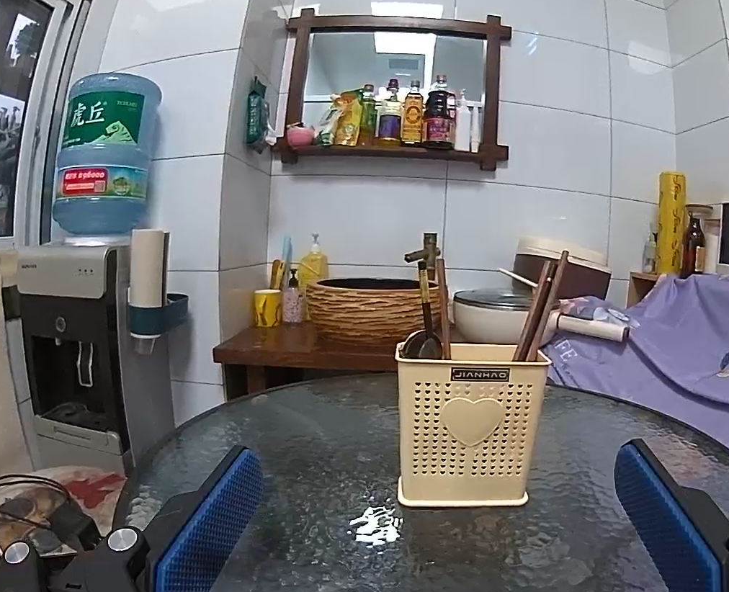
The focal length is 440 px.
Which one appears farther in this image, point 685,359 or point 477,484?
point 685,359

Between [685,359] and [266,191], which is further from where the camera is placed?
[266,191]

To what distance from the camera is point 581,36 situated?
129.9 cm

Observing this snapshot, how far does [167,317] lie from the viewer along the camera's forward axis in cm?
94.2

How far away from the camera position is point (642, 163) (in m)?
1.336

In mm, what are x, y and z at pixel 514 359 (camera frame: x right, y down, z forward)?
(152, 64, 427)

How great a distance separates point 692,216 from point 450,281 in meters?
0.834

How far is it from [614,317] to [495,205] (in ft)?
1.988

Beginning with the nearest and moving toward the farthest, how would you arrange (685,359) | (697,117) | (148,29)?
(685,359) < (148,29) < (697,117)

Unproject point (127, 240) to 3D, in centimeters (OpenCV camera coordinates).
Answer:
(-55.1, -13.0, 90.9)

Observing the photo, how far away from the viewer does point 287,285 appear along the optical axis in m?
1.425

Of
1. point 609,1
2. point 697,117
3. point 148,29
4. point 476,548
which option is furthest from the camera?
point 609,1

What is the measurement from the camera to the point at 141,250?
0.872 m

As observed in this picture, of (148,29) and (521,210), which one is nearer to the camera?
(148,29)

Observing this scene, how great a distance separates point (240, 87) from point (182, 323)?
649 millimetres

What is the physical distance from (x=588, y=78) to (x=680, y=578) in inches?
66.56

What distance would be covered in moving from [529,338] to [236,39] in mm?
1085

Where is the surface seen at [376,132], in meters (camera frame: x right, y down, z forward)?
(0.025, -0.520, 1.342)

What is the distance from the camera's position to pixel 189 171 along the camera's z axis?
1.069 meters

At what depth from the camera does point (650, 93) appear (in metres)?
1.296

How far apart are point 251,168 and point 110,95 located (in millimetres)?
518

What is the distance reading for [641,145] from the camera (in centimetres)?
132.8

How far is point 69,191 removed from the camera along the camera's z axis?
84.2 cm
